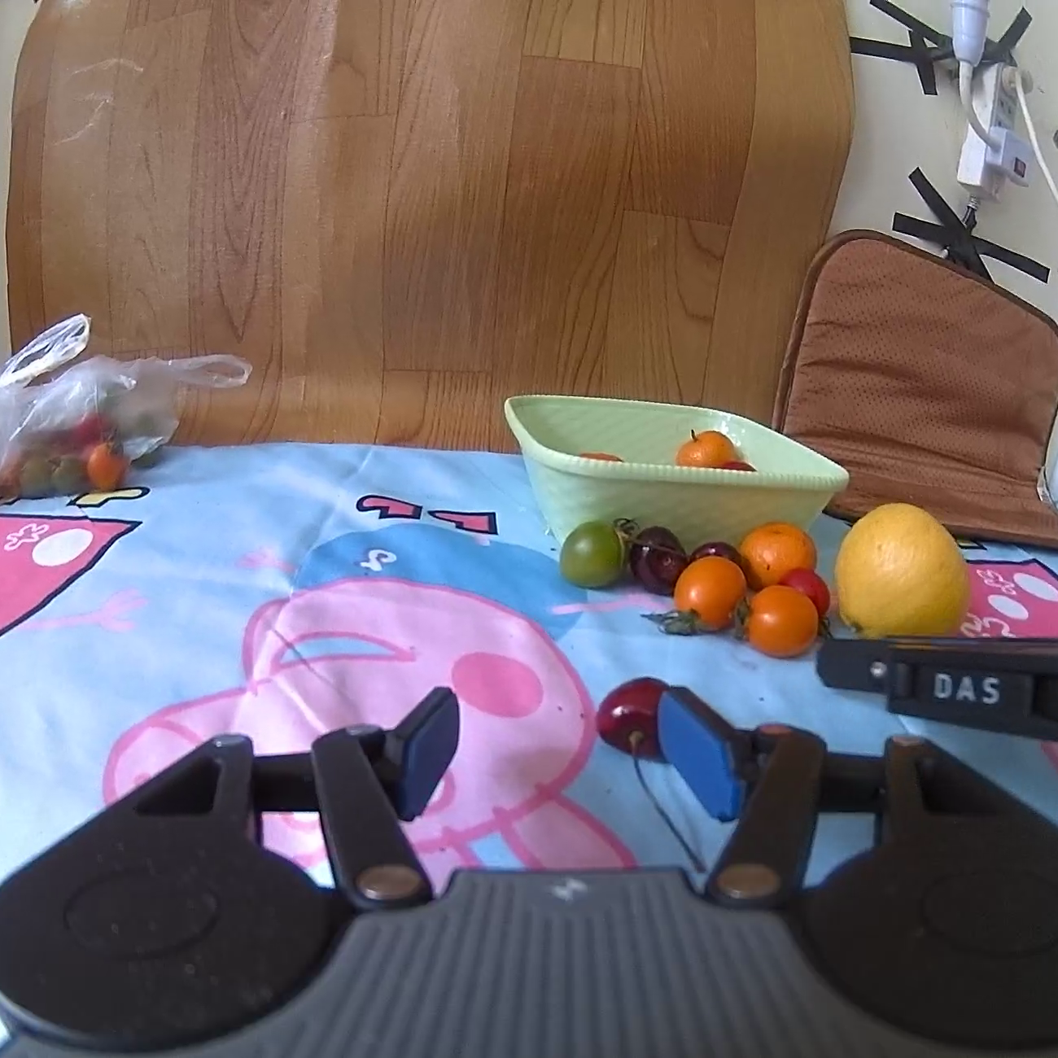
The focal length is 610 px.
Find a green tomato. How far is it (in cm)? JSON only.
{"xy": [592, 560], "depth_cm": 26.5}
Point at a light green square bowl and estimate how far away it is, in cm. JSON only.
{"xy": [705, 504], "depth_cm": 27.9}
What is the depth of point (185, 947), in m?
0.040
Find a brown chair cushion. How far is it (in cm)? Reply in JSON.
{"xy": [921, 376], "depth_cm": 48.3}
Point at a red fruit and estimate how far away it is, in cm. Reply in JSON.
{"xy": [627, 710], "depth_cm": 17.9}
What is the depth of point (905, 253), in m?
0.434
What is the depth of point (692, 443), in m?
0.402
